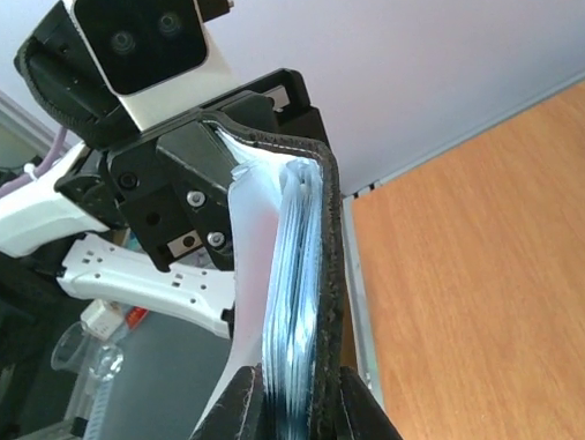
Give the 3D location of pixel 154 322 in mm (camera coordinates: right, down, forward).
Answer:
(-256, 190, 836)

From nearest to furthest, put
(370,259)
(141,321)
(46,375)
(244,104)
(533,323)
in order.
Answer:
(244,104) → (533,323) → (370,259) → (141,321) → (46,375)

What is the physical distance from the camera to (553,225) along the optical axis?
485 mm

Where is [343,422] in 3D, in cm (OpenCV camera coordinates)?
(0.8, 3.0, 6.6)

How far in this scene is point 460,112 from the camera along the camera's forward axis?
0.690 m

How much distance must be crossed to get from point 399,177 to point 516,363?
32.8cm

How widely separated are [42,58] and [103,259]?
11.85 inches

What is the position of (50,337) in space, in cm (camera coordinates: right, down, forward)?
(-167.7, 81.5, 310.6)

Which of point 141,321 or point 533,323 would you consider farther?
point 141,321

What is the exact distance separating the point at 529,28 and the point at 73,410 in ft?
3.134

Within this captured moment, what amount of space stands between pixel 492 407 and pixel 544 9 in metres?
0.499

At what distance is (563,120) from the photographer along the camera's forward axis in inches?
22.03

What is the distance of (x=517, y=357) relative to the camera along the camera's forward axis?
42.6cm

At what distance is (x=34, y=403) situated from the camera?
8.791 feet

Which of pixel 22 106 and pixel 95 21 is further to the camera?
pixel 22 106

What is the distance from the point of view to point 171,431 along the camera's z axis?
640 mm

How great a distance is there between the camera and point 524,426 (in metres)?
0.388

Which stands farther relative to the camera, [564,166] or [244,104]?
[564,166]

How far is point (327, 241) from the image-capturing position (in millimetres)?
89

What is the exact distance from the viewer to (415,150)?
737 mm

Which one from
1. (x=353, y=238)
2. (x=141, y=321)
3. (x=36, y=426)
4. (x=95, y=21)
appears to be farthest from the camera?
(x=36, y=426)

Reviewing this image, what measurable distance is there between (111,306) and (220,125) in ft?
2.704

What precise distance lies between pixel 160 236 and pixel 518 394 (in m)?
0.365
